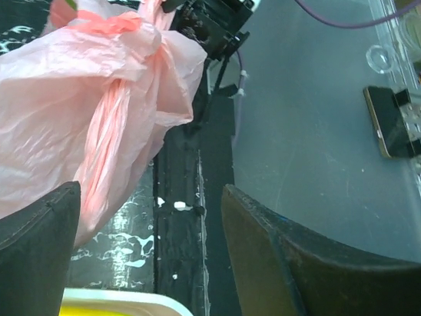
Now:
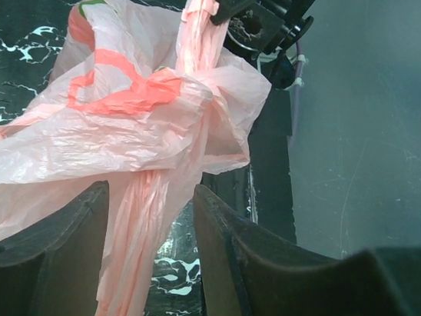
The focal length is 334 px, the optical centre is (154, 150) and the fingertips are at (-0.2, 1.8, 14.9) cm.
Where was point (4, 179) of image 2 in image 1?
[11, 76]
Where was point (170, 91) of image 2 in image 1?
[133, 24]
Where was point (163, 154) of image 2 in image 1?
[127, 66]
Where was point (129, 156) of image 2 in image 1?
[104, 65]
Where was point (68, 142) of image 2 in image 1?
[62, 50]
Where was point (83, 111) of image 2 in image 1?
[73, 30]
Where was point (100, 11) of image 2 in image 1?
out of view
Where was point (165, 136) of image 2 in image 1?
[129, 57]
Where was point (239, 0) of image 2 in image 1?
out of view
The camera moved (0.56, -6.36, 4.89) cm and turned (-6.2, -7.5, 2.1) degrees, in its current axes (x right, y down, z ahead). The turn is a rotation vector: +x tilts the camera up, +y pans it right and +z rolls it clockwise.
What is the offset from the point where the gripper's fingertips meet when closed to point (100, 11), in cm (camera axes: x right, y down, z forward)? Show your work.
Same point in image 1: out of view, so can't triangulate
Depth ≈ 19.9 cm
Right of the camera = (x − centre x) × depth ÷ focal length = (100 − 154) × 19.9 ÷ 334 = -3.2 cm
Down from the camera = (y − centre y) × depth ÷ focal length = (11 − 150) × 19.9 ÷ 334 = -8.3 cm
From the fingertips = (right, down, depth) − fingertips = (-3.2, -8.3, 19.9) − (-0.2, 1.8, 14.9) = (-3.0, -10.1, 5.0) cm
Between the fingers? no
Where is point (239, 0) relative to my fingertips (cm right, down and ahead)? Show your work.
Same point in image 1: out of view, so can't triangulate
Depth ≈ 18.6 cm
Right of the camera ≈ 4.8 cm
Down from the camera ≈ -8.5 cm
From the fingertips = (right, down, depth) − fingertips = (4.8, -8.5, 18.6) − (-0.2, 1.8, 14.9) = (5.0, -10.3, 3.7) cm
Between the fingers? no
